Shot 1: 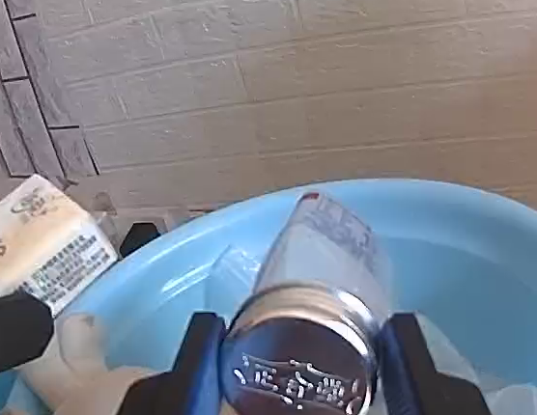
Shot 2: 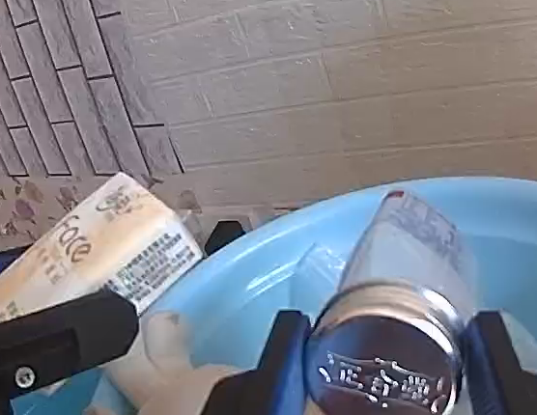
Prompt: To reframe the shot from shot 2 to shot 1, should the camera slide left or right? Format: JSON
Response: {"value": "right"}

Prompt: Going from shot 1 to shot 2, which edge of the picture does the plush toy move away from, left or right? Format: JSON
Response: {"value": "left"}

